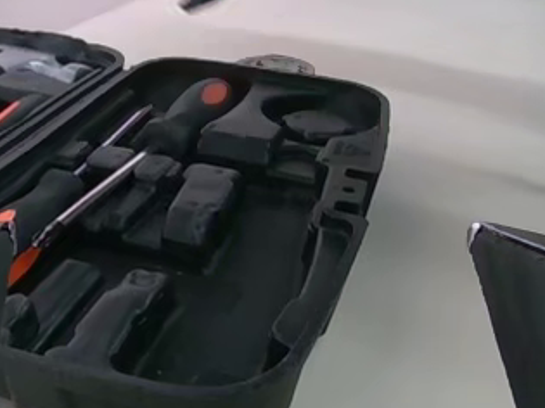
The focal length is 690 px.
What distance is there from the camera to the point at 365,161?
28.6 cm

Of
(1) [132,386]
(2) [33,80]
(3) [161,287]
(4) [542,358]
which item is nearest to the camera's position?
(4) [542,358]

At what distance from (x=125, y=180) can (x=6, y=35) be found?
7.44 inches

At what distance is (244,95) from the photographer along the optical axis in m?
0.367

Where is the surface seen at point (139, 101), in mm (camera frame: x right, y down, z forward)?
(-71, -55, 359)

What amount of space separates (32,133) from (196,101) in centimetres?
8.4

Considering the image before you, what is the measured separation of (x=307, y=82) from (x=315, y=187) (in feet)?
0.306

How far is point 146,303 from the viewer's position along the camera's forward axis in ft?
0.670

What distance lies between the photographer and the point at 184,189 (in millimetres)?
264

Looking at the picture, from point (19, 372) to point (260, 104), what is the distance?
0.206 meters

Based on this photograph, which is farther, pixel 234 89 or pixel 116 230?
pixel 234 89

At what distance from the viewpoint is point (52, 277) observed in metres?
0.215

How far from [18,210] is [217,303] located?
0.080 meters

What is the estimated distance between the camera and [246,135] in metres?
0.307

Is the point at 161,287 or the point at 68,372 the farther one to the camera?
the point at 161,287

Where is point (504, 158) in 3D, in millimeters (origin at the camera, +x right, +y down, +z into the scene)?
(118, -24, 371)

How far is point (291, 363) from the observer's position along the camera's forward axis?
0.587ft

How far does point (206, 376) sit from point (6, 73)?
232mm

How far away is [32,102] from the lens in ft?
1.035

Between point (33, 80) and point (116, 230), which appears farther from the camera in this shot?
point (33, 80)

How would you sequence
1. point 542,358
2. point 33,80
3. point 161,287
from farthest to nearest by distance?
point 33,80 → point 161,287 → point 542,358

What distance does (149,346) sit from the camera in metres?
0.204

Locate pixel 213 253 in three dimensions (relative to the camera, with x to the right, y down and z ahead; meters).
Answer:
(-0.022, 0.018, 0.251)
